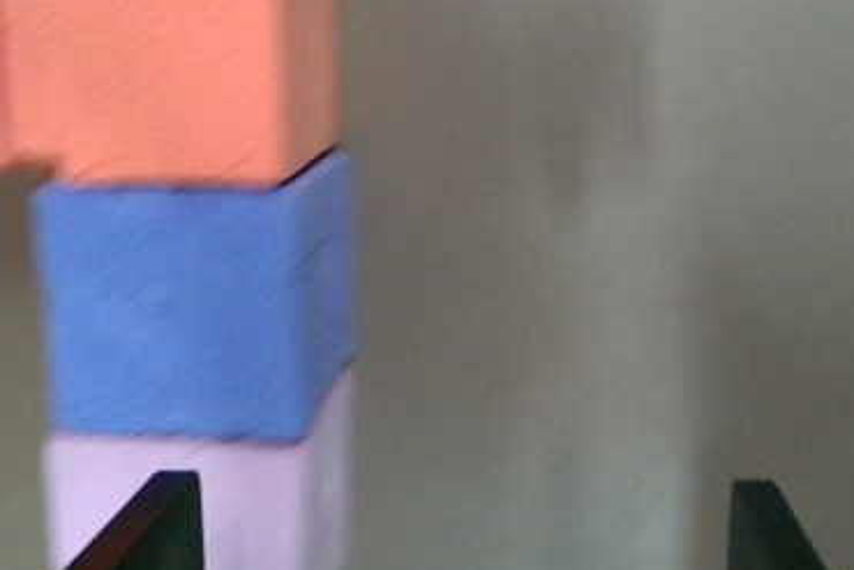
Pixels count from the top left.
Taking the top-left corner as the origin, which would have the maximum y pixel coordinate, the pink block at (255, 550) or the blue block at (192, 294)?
The pink block

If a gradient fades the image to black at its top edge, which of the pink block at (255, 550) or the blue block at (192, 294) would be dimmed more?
The blue block

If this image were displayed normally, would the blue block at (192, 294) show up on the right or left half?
Left

